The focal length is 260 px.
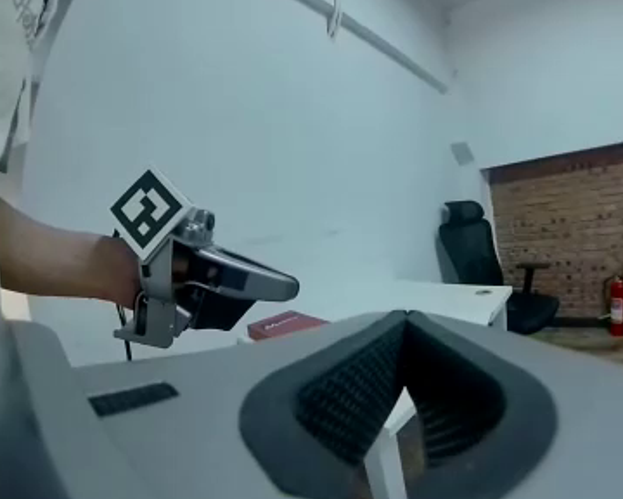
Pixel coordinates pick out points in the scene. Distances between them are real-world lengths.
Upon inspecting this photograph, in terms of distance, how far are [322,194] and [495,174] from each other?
1661mm

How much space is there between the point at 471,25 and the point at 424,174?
161.0 centimetres

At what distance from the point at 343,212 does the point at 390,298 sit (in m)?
0.408

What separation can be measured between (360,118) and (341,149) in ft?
0.751

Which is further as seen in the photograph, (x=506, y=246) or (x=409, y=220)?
(x=506, y=246)

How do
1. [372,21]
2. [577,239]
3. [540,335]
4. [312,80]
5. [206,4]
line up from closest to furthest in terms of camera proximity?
[206,4] → [312,80] → [372,21] → [577,239] → [540,335]

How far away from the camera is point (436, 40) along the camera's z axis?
5.086ft

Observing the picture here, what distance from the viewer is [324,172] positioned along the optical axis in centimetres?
105.5

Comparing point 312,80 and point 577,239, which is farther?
point 577,239

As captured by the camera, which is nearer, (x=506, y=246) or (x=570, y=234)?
(x=570, y=234)

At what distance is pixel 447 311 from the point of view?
0.781 m

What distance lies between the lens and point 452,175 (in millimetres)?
1743

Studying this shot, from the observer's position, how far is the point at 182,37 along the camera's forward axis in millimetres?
698

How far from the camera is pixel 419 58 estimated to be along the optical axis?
1.384 m

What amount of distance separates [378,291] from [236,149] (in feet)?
2.628

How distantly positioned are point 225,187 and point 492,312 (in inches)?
35.56

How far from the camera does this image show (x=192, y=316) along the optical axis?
0.934ft

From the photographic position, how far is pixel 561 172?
1.296 m

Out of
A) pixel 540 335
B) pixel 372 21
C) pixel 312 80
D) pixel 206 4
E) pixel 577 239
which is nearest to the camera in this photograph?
pixel 206 4

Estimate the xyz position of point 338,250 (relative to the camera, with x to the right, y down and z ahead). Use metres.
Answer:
(0.107, 0.005, 1.099)

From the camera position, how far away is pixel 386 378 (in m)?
0.099

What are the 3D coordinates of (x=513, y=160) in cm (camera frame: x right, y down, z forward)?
(148.7, -63.6, 149.1)

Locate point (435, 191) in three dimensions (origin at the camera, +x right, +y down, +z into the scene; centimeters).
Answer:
(80.5, -37.1, 157.1)
